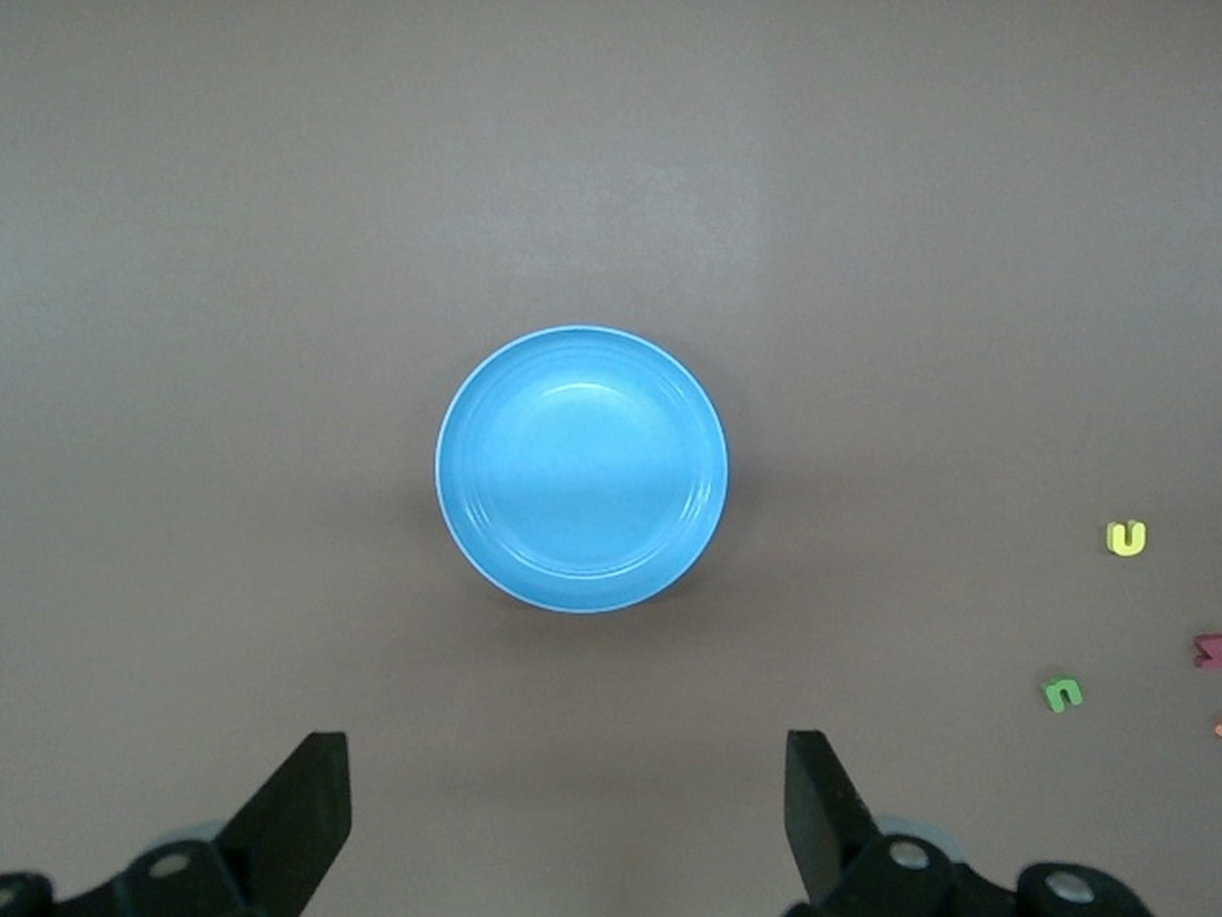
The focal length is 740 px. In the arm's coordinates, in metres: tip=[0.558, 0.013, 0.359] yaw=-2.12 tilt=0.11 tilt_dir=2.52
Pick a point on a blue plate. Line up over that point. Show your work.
Blue plate: pixel (583, 472)
Spot straight below the gripper: (605, 454)
Gap right in the image: about -0.017 m
Gap up in the image: about -0.013 m
Image right, in the arm's axes = (cos(yaw), sin(yaw)) = (cos(-2.12), sin(-2.12)) = (-0.522, -0.853)
Image up, in the arm's axes = (-sin(yaw), cos(yaw)) = (0.853, -0.522)
Move = gap right * image right + gap up * image up = -0.017 * (-0.522, -0.853) + (-0.013) * (0.853, -0.522) = (-0.002, 0.021) m
Goal = tip + move = (0.558, 0.013) + (-0.002, 0.021) = (0.556, 0.034) m
Distance to move = sqrt((-0.002)^2 + 0.021^2) = 0.021 m
Lined up already (within 0.02 m)? 0.021 >= 0.02, so no
